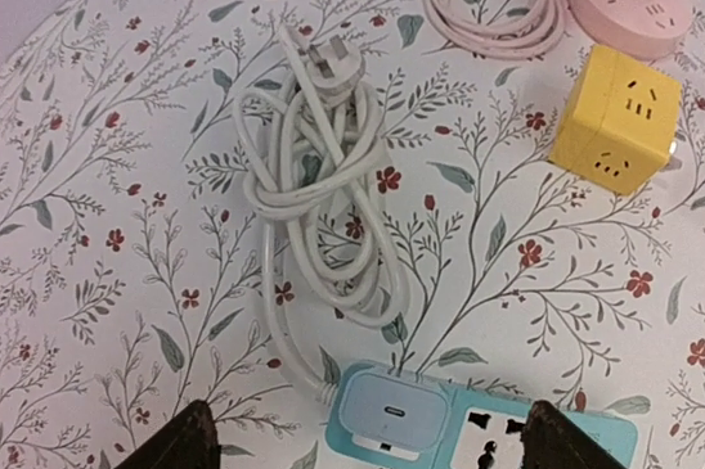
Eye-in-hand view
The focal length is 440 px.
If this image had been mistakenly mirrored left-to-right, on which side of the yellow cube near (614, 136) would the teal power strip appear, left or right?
Right.
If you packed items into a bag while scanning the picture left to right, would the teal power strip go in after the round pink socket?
No.
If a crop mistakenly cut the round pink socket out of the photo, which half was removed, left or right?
Right.
